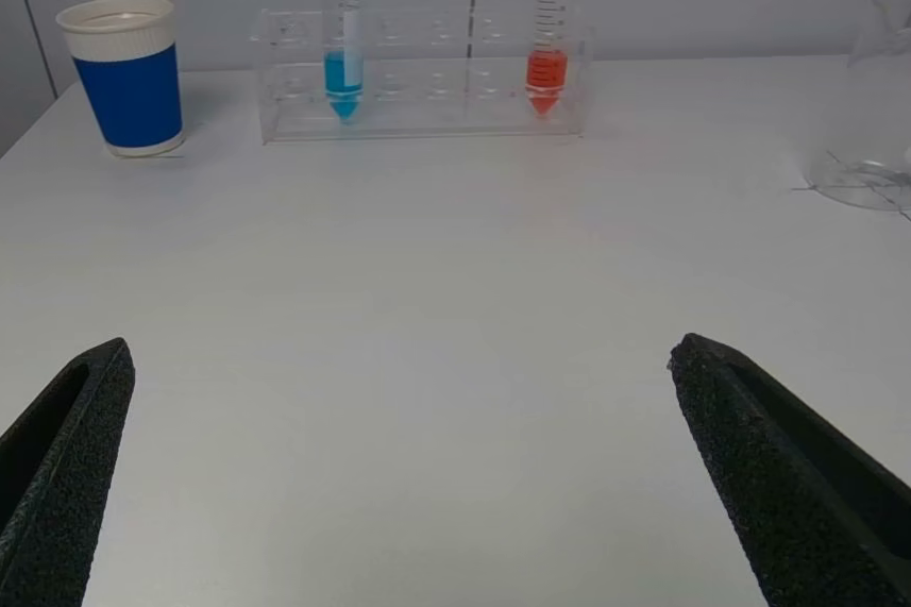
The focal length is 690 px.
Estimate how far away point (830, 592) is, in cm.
7.8
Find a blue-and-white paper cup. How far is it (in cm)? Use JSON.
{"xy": [124, 97], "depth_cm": 46.7}
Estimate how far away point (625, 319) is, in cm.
34.2
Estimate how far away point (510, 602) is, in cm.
22.9
